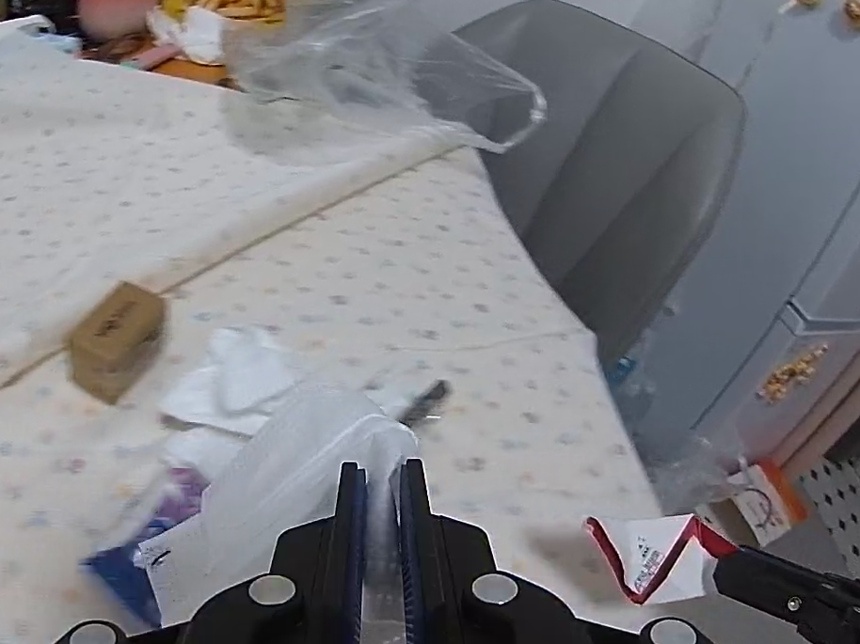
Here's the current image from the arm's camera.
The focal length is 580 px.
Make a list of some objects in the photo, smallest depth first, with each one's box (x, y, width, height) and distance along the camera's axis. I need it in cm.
1. blue purple packet: [85, 467, 123, 160]; 17.4 cm
2. crumpled white tissue: [161, 427, 86, 56]; 20.8 cm
3. small brown box: [68, 283, 99, 121]; 22.3 cm
4. crumpled white tissue: [159, 327, 147, 109]; 23.1 cm
5. crumpled white tissue: [147, 7, 84, 59]; 59.7 cm
6. clear plastic bag: [647, 436, 96, 79]; 95.8 cm
7. clear plastic bag: [606, 327, 51, 106]; 113.1 cm

